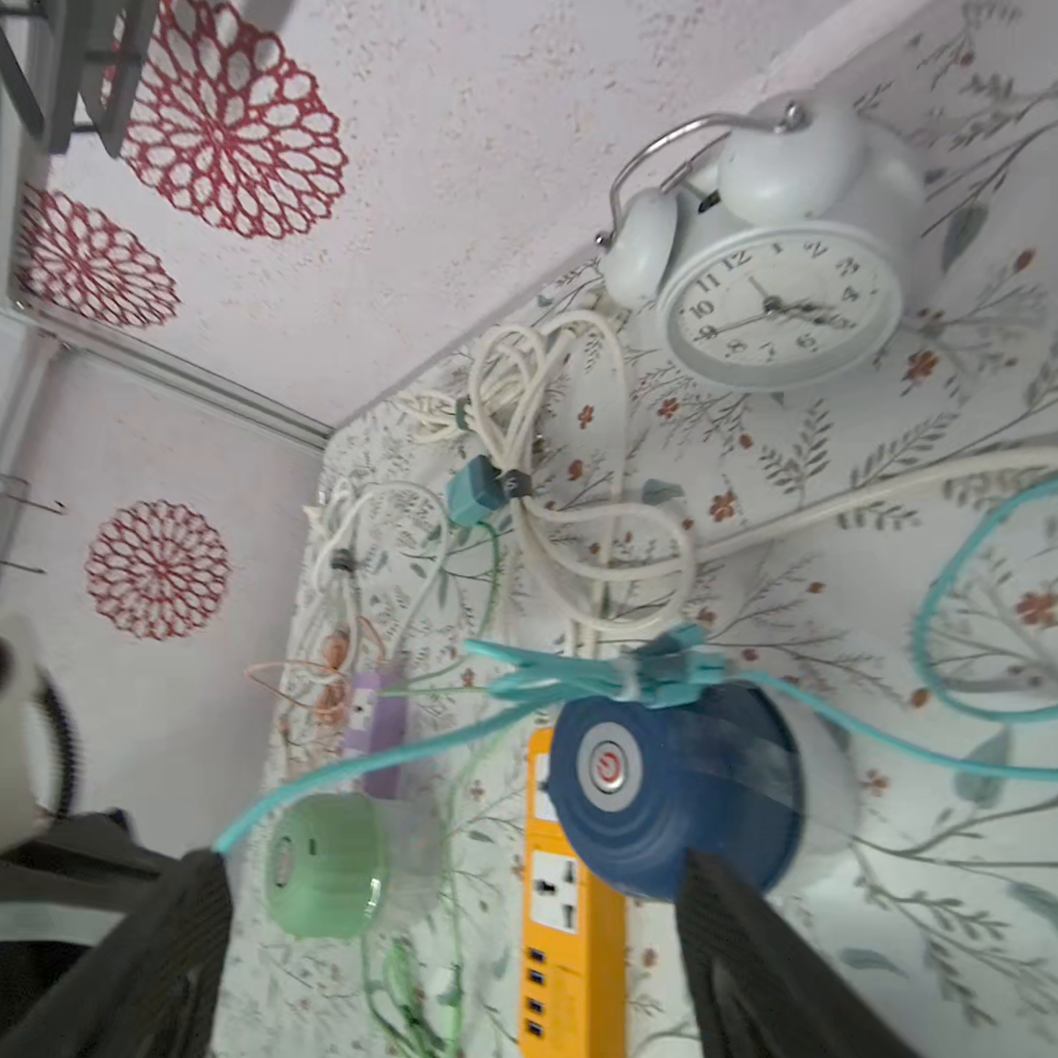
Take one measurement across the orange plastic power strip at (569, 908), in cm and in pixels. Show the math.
Actual size ≈ 5.5 cm
Opposite edges: (523, 908), (624, 908)
Size in the image = 624 - 523 = 101 px
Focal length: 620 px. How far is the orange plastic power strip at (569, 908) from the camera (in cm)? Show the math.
Depth = focal length × actual size / size in the image = 620 × 5.5 / 101 = 33.8 cm
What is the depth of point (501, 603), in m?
0.49
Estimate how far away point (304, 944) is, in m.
0.59
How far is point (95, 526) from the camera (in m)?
0.77
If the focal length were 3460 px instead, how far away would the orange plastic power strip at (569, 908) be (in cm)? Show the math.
Depth = focal length × actual size / size in the image = 3460 × 5.5 / 101 = 188.4 cm
